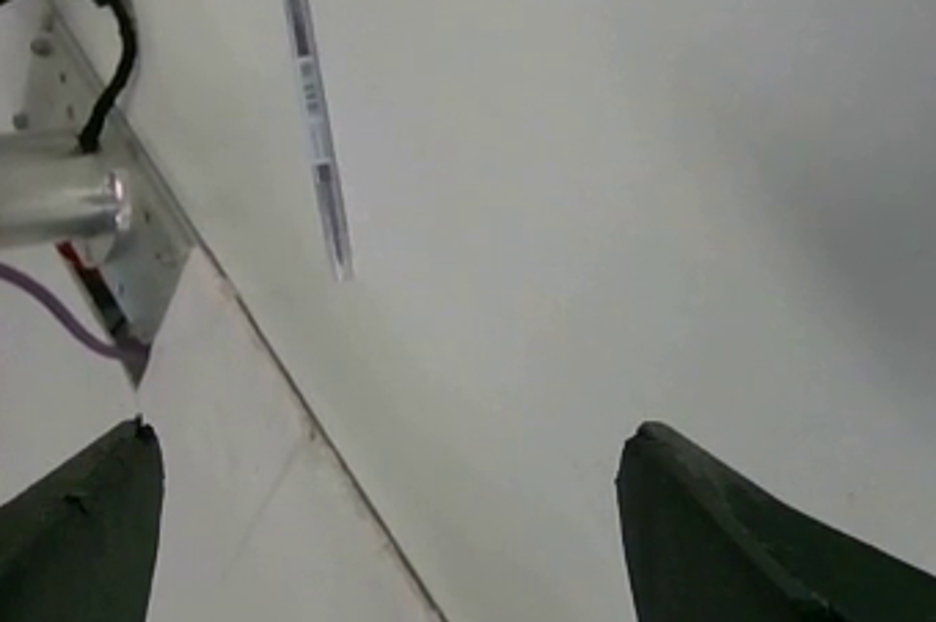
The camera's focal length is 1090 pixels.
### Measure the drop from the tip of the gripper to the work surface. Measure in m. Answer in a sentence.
The tips are 0.208m up.

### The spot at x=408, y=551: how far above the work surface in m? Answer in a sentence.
Its height is 0.000m.

